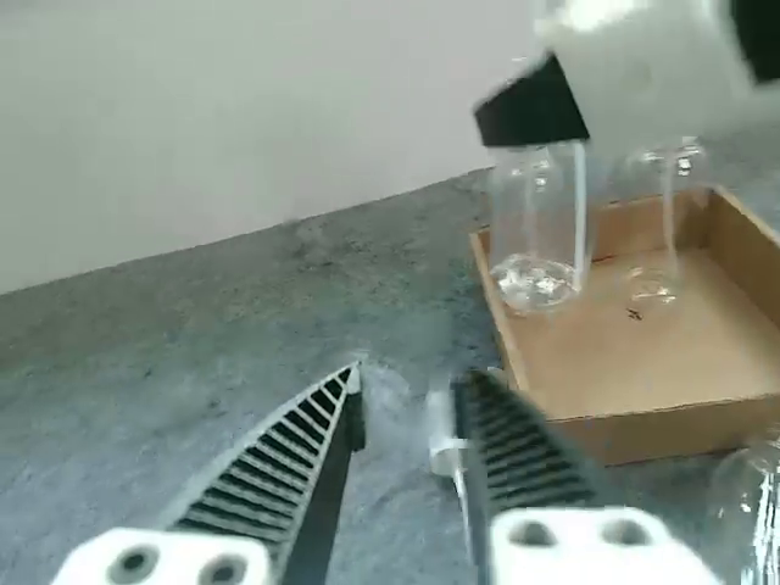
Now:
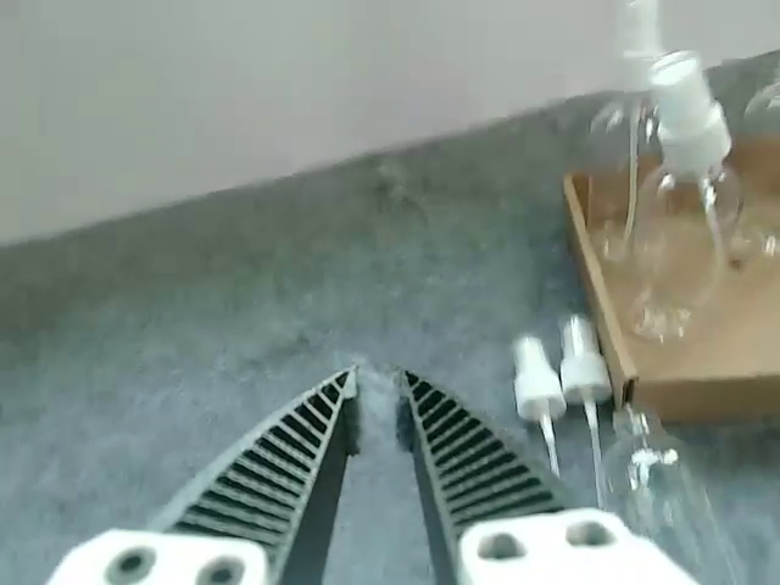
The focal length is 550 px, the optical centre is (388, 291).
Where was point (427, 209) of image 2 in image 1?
[345, 270]
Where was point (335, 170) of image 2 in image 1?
[255, 236]
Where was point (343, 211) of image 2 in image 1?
[260, 275]
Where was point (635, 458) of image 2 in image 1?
hidden
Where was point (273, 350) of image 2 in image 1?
[178, 417]
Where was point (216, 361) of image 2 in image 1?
[113, 433]
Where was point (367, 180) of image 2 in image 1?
[286, 246]
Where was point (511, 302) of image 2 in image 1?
[426, 357]
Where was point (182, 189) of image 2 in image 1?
[92, 257]
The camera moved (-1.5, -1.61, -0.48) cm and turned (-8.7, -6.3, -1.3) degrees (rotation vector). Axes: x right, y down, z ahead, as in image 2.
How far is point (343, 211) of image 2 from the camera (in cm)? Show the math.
Match in image 1: (260, 275)
Lens distortion: small
With the camera's turn undone = (260, 275) rotated by (8.7, 6.3, 1.3) degrees = (322, 189)
Disparity in y = 189 − 211 = -22 px
Pixels from centre = 189 − 291 = -102 px
Depth = (focal length × move down − pixels from centre × move ahead) ÷ disparity = (550 × (-1.61) − (-102) × (-0.48)) ÷ (-22) = (-885.5 − 48.96) ÷ (-22) = -934.46 ÷ (-22) = 42.5 cm
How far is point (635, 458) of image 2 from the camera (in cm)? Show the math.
Match in image 1: hidden, so can't triangulate
Depth by eye ≈ 24.8 cm
